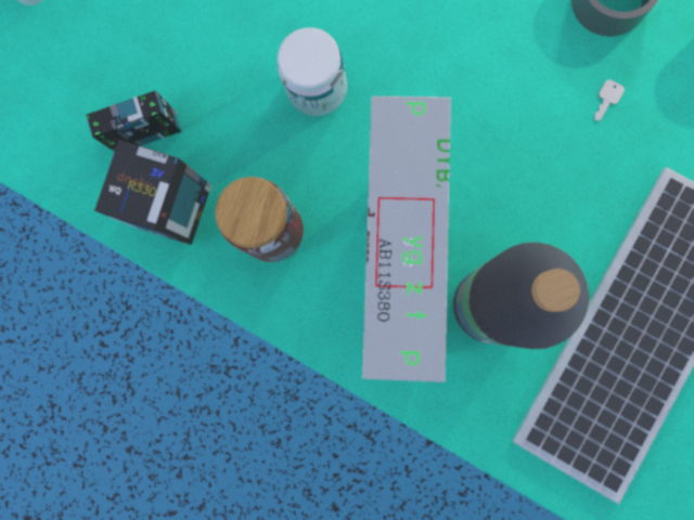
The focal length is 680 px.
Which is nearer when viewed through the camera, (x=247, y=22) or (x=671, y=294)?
(x=671, y=294)

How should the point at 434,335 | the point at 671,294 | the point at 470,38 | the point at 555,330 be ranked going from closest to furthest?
the point at 434,335 < the point at 555,330 < the point at 671,294 < the point at 470,38

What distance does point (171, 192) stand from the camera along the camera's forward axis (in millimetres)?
701

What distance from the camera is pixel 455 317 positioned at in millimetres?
784

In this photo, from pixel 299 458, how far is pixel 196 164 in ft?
3.47

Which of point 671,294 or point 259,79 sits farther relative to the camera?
point 259,79

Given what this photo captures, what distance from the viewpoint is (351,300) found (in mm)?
800

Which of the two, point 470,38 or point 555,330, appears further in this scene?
point 470,38

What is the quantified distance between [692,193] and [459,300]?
0.30 metres

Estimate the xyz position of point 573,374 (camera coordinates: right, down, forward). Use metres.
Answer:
(0.251, 0.127, 0.761)

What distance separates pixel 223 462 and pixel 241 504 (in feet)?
0.36

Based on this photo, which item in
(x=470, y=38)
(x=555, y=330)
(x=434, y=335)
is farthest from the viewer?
(x=470, y=38)

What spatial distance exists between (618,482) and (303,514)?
3.552ft

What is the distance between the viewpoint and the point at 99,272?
1767 mm

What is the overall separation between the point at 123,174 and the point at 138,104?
11.1 centimetres

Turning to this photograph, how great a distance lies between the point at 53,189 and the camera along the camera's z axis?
83.5 cm

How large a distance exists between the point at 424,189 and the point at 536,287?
0.349ft

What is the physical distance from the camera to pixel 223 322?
1.74 meters

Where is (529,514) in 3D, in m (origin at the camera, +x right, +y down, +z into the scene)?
(0.439, 0.611, 1.646)

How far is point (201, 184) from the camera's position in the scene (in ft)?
2.57

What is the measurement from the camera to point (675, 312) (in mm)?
764

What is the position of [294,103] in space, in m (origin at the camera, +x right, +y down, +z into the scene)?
(-0.062, -0.184, 0.802)

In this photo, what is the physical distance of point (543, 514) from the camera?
1.64m
